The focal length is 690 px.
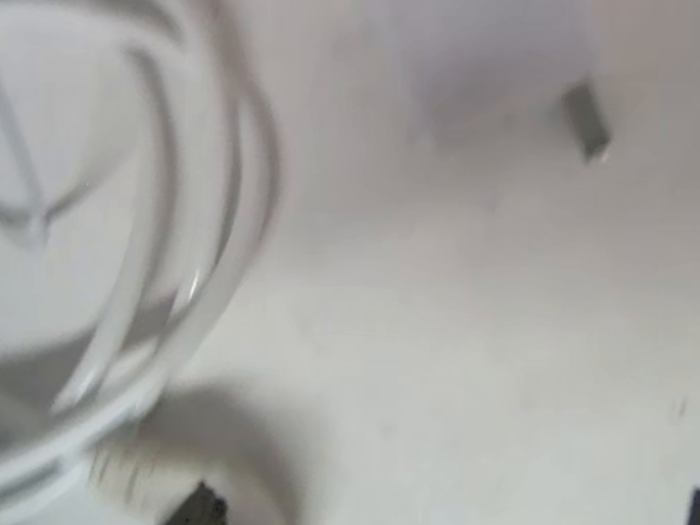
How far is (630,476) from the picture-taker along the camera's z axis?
16.7cm

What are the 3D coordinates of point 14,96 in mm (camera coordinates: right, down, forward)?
(-95, -47, 213)

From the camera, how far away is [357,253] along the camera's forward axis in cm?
18.4

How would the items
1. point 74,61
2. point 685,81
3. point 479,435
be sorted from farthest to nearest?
point 74,61
point 479,435
point 685,81

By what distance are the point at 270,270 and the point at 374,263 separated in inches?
1.12

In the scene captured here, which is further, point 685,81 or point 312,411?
point 312,411

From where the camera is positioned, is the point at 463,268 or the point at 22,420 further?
the point at 22,420

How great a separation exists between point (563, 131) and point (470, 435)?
7.5 cm

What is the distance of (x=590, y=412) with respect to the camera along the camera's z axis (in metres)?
0.169

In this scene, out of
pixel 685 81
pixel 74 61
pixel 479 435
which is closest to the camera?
pixel 685 81

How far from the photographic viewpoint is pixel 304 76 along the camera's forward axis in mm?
186

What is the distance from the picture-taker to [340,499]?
19.0 centimetres

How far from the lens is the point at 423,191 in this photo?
0.584ft

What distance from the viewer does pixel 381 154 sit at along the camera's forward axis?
0.181 meters

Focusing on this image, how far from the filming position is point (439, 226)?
177 millimetres

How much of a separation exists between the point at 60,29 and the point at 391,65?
0.099 m

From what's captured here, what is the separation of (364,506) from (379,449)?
0.013 meters

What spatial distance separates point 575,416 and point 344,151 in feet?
0.280

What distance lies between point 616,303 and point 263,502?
9.9 cm

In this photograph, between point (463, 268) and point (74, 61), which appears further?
point (74, 61)

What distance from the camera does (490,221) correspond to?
0.173 metres

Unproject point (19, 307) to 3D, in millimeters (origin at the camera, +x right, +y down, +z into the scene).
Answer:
(-89, 9, 215)

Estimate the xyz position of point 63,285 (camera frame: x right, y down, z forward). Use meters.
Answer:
(-0.077, 0.004, 0.211)
